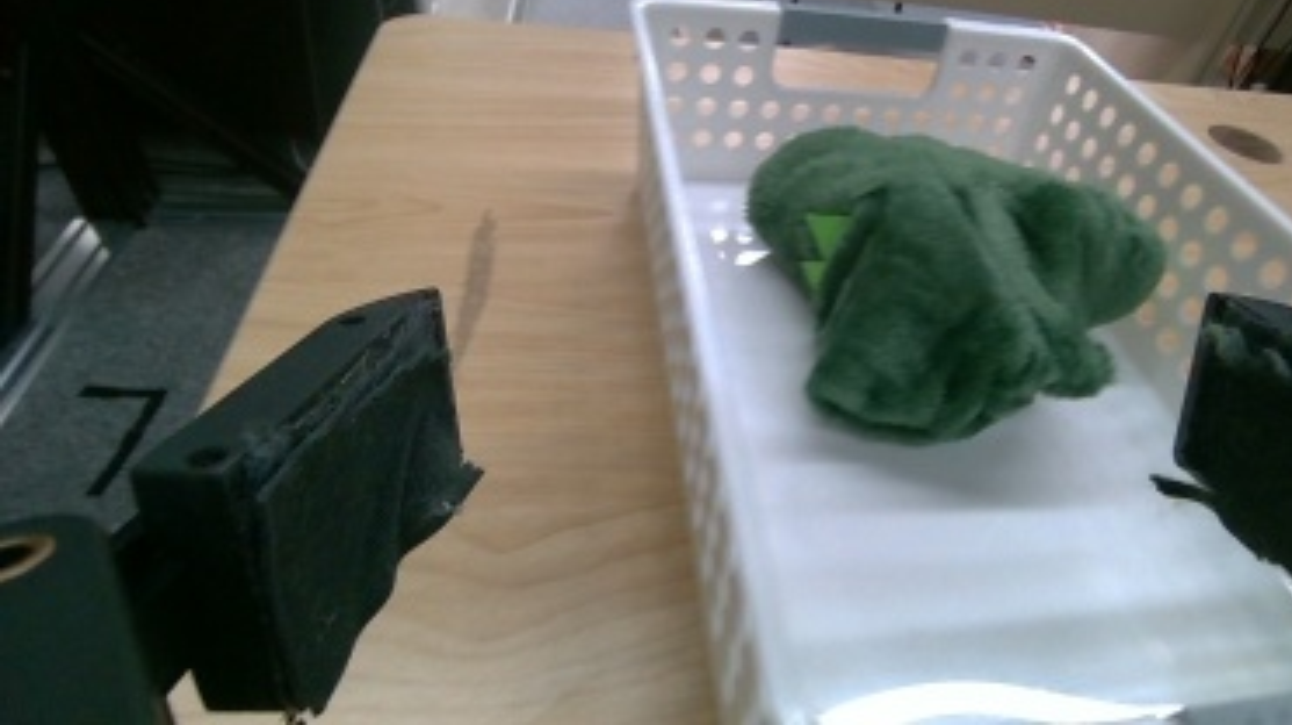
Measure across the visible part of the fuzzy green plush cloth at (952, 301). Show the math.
Real size: about 12.6 cm
Opposite edges: (772, 247), (1102, 347)
Size in pixels = sqrt((1102 - 772)^2 + (347 - 247)^2) = 345 px
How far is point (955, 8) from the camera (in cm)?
158.4
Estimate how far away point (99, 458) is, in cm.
88.6
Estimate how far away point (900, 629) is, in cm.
21.0
